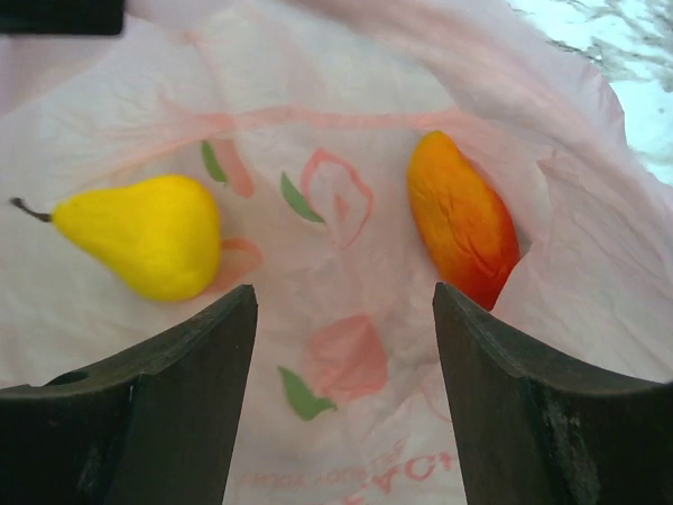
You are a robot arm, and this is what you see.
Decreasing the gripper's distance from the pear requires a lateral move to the left.
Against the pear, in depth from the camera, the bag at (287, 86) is farther.
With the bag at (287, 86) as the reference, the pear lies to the left in the picture.
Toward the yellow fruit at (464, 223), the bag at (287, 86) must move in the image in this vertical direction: down.
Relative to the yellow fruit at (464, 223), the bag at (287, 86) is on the left in the image.
